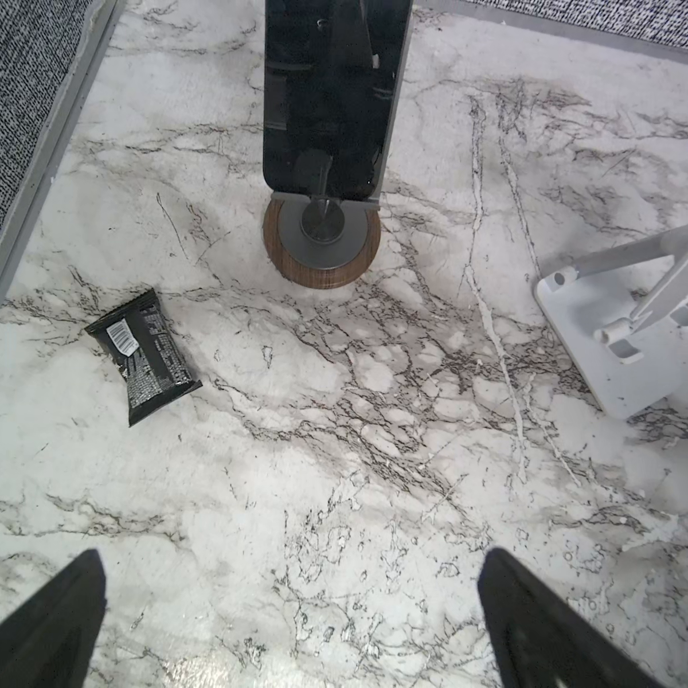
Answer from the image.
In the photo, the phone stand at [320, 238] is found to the right of the gripper.
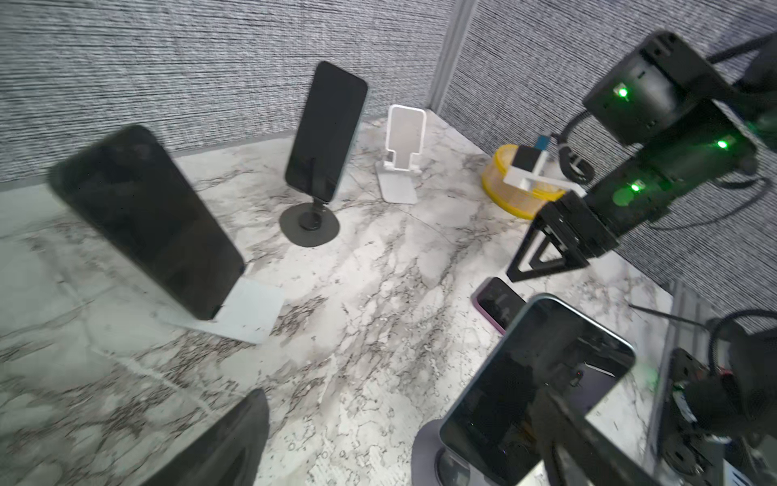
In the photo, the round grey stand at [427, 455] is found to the right of the gripper.
